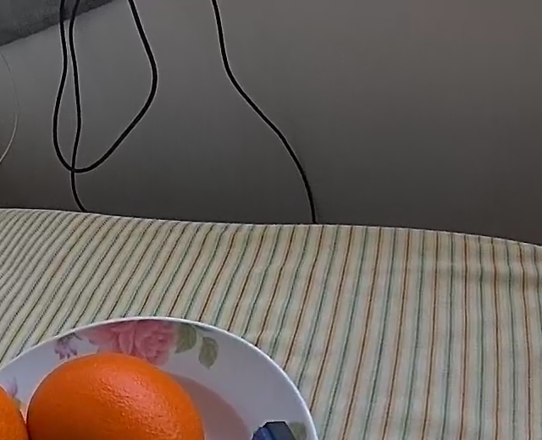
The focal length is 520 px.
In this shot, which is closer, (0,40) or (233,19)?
(233,19)

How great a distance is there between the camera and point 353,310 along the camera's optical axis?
0.944ft

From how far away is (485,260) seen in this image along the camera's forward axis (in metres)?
0.307

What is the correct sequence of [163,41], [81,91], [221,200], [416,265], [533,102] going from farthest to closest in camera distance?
[221,200], [81,91], [163,41], [533,102], [416,265]

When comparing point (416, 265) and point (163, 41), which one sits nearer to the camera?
point (416, 265)

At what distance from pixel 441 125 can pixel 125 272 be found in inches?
11.34

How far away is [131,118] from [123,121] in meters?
0.010

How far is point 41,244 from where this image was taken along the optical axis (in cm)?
36.1

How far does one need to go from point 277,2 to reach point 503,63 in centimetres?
18.8

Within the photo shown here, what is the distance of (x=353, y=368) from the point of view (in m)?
0.257

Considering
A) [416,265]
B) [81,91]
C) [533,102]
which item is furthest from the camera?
[81,91]

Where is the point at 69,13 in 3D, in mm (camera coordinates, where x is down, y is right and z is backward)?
(-199, -173, -433)

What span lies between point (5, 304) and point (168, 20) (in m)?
0.268

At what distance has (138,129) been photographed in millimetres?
481

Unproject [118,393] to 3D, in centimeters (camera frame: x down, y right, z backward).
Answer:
(6.2, -5.4, -17.5)

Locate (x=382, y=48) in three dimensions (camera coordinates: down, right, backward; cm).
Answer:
(-13.8, 9.6, -40.2)

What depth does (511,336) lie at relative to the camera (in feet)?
0.857

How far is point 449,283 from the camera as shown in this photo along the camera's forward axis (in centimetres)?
29.7

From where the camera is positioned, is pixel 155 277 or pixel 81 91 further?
pixel 81 91

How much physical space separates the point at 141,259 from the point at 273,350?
12.0 cm

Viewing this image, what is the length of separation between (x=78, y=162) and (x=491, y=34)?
41.3 centimetres

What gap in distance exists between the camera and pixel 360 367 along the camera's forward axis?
0.257m

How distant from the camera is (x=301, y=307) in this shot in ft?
0.964
